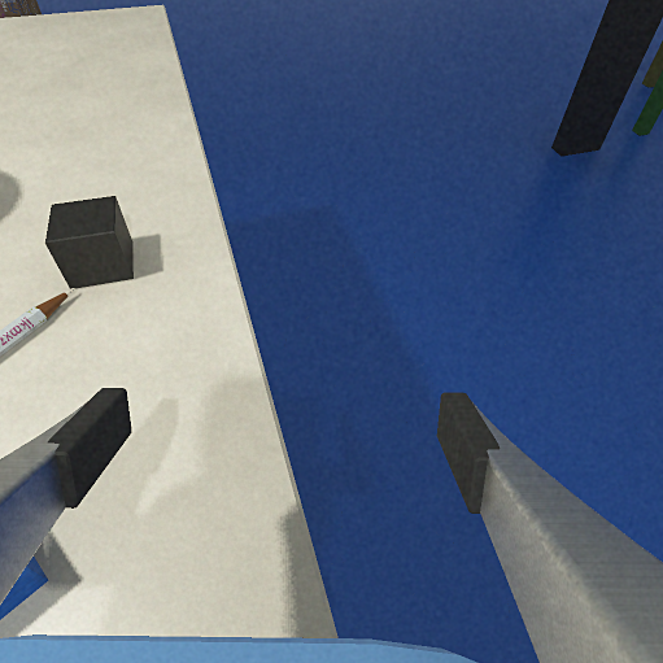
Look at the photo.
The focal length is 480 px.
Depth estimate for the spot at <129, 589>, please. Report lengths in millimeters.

176 millimeters

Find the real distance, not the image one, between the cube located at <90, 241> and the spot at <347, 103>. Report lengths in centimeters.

217.2 centimeters

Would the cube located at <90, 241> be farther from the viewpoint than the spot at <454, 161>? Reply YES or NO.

NO

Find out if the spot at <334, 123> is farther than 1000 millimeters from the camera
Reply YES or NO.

YES

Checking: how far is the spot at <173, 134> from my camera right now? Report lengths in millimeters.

397 millimeters

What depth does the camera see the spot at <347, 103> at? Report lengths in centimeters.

218.0 centimeters

